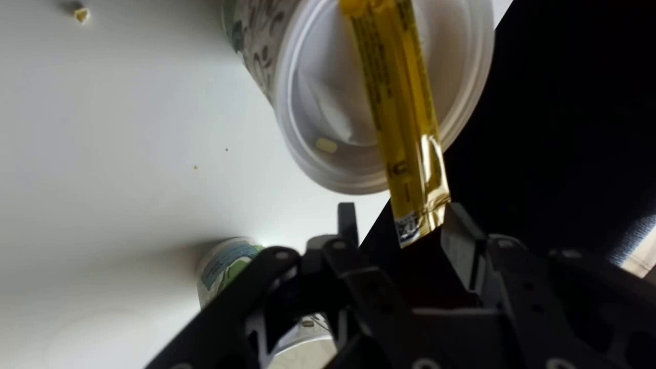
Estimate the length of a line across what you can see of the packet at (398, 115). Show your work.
True span ≈ 2.4 cm
Opposite edges: (374, 122), (434, 107)
Span in pixels = √((434 − 374)² + (122 − 107)²) = 62 px
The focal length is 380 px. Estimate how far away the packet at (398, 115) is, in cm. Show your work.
Depth = focal length × true span ÷ span in pixels = 380 × 2.4 ÷ 62 = 14.7 cm
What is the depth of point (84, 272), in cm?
24.5
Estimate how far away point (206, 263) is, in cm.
27.6
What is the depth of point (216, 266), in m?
0.267
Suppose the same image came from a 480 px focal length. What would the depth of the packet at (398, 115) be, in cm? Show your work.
Depth = focal length × true span ÷ span in pixels = 480 × 2.4 ÷ 62 = 18.6 cm
